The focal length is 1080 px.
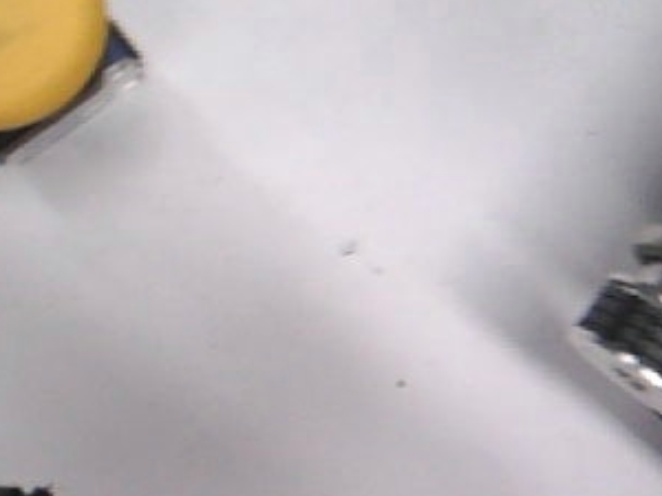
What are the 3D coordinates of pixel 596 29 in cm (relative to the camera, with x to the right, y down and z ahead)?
(6.2, -5.1, 25.5)

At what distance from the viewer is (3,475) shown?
0.238m

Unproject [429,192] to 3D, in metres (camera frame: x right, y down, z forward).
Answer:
(0.023, -0.013, 0.250)

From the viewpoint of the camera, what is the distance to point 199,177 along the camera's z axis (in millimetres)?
243

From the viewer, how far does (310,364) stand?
0.247 metres

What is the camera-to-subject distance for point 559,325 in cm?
25.4

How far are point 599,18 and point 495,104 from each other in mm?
32

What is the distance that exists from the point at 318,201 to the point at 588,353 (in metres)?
0.076

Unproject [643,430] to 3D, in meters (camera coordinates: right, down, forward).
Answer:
(0.075, 0.044, 0.258)

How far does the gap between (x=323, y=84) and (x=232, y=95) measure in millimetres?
20

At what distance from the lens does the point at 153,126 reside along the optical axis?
0.241 m

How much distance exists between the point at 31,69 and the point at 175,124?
0.077 meters

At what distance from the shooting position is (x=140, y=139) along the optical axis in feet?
0.791

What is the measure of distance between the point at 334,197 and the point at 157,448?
6.9 cm

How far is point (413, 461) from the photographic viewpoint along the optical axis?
0.250 m

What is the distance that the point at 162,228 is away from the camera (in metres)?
0.242

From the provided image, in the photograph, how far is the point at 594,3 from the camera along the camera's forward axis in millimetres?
254

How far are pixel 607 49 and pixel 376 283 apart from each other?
0.254 feet
